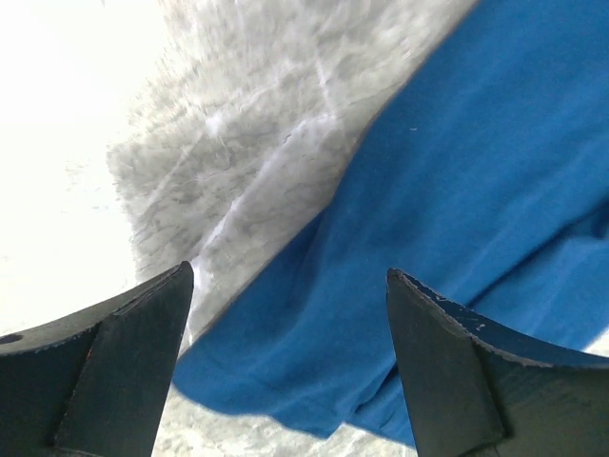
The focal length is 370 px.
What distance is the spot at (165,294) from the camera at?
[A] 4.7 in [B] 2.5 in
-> A
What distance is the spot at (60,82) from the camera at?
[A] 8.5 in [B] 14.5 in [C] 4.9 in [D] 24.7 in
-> C
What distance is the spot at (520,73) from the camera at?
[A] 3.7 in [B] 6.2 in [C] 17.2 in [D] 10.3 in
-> B
